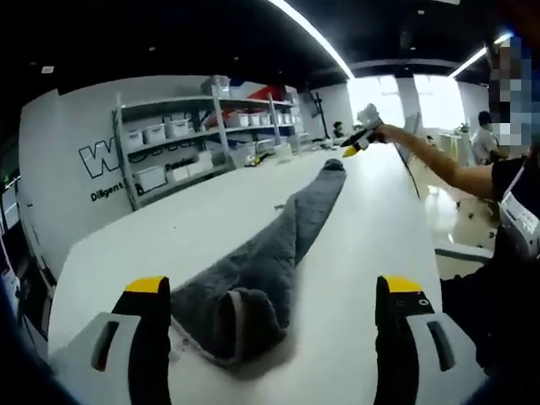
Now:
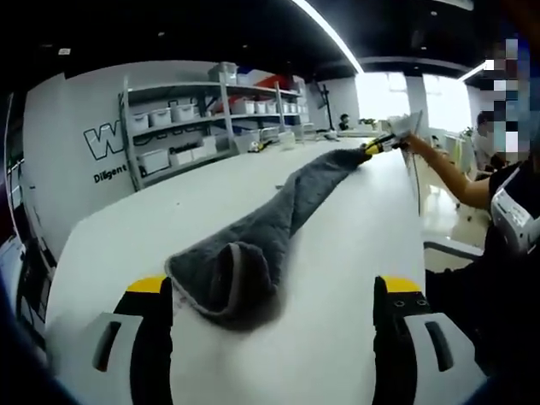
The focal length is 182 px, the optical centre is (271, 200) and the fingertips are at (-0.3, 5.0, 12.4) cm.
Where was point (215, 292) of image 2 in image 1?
[219, 339]
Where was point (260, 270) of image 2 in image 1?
[266, 316]
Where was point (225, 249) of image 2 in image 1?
[225, 296]
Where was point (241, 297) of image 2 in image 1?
[247, 347]
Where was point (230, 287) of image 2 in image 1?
[234, 338]
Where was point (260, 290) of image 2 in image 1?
[267, 337]
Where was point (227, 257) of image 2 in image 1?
[228, 306]
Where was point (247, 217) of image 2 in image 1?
[248, 244]
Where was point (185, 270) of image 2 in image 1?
[185, 308]
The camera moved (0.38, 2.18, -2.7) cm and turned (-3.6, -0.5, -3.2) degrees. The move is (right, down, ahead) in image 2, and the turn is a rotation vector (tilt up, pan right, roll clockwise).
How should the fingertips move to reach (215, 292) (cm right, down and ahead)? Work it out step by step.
Match in image 1: (219, 339)
Lens distortion: too large to triangulate
Depth by eye: about 16.0 cm
Right of the camera: about -5.7 cm
Down from the camera: about 9.3 cm
From the fingertips = (right, down, depth) - fingertips = (-5.7, 9.3, 16.0) - (-0.3, 5.0, 12.4) = (-5.4, 4.3, 3.6) cm
Would closing now pinch that exact spot? no
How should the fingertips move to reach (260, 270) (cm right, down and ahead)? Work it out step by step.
Match in image 1: (266, 316)
Lens distortion: too large to triangulate
Depth by eye: about 16.3 cm
Right of the camera: about -1.1 cm
Down from the camera: about 6.6 cm
From the fingertips = (right, down, depth) - fingertips = (-1.1, 6.6, 16.3) - (-0.3, 5.0, 12.4) = (-0.8, 1.6, 3.9) cm
Would closing now pinch that exact spot? no
